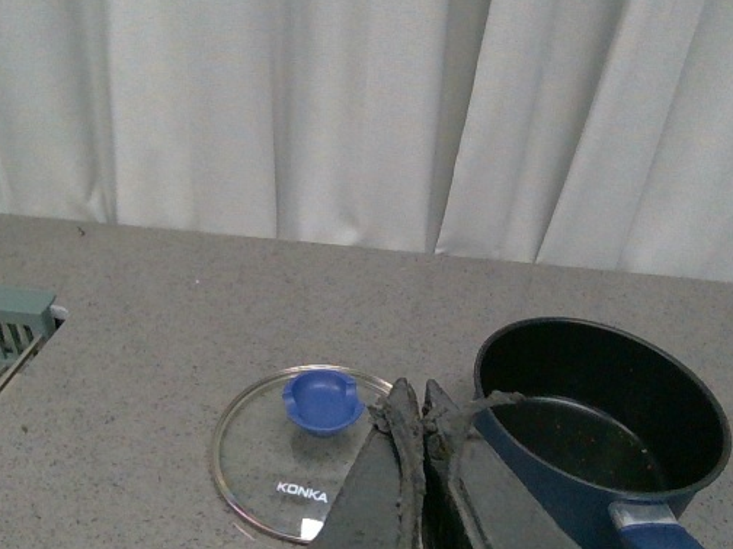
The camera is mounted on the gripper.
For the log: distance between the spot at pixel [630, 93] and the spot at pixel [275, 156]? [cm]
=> 38.4 centimetres.
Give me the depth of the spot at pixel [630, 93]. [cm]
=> 59.4 centimetres.
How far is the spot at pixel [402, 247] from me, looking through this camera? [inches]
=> 28.2 inches.
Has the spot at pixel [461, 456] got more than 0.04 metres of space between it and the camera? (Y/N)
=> Y.
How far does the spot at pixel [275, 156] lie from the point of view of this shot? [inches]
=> 26.7 inches.
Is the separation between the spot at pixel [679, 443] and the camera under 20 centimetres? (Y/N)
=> N.
